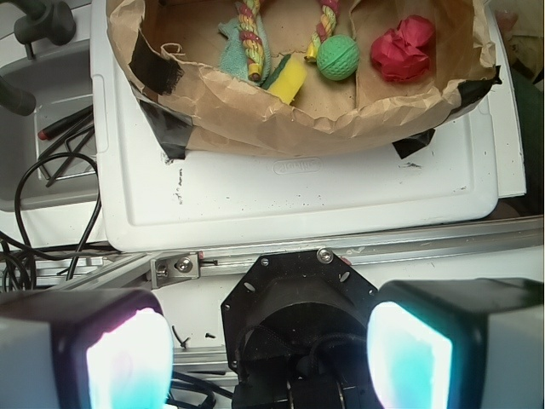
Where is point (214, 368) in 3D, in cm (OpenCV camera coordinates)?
(-4.7, 16.7, 28.7)

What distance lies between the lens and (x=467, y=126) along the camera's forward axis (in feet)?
0.879

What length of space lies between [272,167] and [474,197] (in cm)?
20.3

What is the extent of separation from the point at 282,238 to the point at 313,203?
1.84 inches

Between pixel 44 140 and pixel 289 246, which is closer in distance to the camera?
pixel 289 246

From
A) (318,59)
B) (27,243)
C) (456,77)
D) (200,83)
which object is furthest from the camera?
(27,243)

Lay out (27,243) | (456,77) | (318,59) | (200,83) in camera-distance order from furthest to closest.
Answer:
(27,243)
(318,59)
(456,77)
(200,83)

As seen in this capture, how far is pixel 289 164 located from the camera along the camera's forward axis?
0.284 metres

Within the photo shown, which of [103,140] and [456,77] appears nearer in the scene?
[456,77]

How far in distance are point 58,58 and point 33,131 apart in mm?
118

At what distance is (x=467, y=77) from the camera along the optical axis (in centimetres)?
18.4

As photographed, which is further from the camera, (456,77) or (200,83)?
(456,77)

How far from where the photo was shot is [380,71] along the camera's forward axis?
0.274 meters

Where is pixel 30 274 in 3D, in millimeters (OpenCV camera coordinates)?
(-266, 77, 306)

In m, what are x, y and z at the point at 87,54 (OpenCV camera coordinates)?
(-0.202, -0.180, 0.311)

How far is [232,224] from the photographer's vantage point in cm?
28.6

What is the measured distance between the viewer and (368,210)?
27.5 centimetres

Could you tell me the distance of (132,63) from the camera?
164mm

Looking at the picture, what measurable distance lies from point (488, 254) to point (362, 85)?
0.691ft

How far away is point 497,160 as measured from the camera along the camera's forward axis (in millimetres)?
265

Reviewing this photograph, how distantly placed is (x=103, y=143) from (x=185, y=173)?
9.6 cm

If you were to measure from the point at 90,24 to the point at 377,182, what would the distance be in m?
0.367

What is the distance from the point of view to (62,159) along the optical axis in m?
0.363
